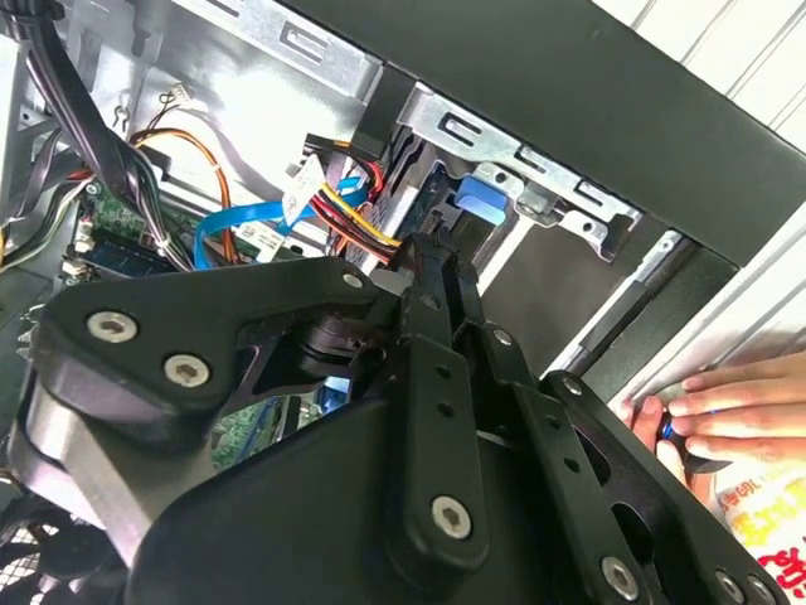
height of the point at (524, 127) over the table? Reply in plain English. The point at (524, 127) is 17.3 centimeters above the table.
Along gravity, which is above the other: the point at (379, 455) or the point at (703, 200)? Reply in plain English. Of the point at (379, 455) and the point at (703, 200), the point at (379, 455) is higher.
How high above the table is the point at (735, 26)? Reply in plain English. Relative to the table, the height of the point at (735, 26) is 0.0 centimeters.
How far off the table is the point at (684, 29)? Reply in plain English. Relative to the table, the height of the point at (684, 29) is 0.0 centimeters.
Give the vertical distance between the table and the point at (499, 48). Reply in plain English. The point at (499, 48) is 17.3 centimeters above the table.
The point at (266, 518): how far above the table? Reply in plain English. Measured up from the table, the point at (266, 518) is at 27.4 centimeters.
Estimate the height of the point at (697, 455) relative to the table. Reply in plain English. Measured up from the table, the point at (697, 455) is at 5.7 centimeters.
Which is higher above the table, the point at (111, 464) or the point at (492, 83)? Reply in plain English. Of the point at (111, 464) and the point at (492, 83), the point at (111, 464) is higher.
